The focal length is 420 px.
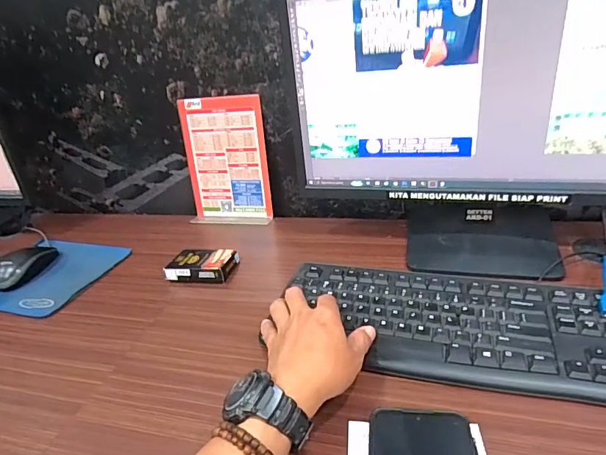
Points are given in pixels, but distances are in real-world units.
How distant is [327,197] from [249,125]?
184 mm

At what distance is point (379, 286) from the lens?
502 mm

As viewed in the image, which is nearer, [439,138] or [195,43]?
[439,138]

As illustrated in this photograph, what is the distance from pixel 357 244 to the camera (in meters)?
0.640

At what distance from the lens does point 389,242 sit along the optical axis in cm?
63.2

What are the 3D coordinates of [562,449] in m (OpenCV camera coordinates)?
(0.201, 0.171, 0.324)

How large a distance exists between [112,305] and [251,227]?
26.1 centimetres

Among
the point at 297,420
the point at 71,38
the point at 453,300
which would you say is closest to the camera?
the point at 297,420

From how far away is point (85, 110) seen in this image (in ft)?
2.565

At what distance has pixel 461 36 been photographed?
47.2 cm

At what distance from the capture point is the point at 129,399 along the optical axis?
1.372 ft

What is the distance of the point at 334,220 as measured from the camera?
2.395 feet

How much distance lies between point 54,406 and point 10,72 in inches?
26.75

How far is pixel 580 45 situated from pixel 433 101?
0.510 feet

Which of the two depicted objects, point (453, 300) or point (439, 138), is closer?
point (453, 300)

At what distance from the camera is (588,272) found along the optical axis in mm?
513

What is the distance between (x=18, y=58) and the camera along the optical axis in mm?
774

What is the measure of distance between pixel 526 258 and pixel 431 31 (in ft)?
1.000

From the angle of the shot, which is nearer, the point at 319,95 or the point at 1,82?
the point at 319,95

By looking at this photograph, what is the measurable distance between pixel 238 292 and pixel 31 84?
1.987ft

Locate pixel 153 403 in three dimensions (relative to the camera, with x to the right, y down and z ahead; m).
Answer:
(-0.147, 0.173, 0.411)

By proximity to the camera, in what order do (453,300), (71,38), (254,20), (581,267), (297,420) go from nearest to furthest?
(297,420) → (453,300) → (581,267) → (254,20) → (71,38)

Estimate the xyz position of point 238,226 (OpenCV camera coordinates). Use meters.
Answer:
(-0.115, -0.002, 0.752)
